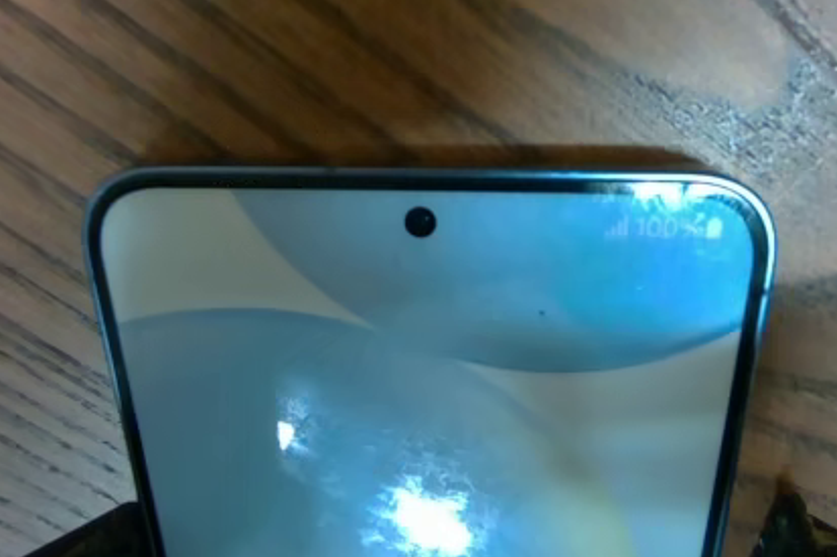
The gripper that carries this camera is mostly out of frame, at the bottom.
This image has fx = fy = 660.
in-plane offset from the gripper's centerline to the phone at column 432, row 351 ... 0.004 m left, 0.034 m up
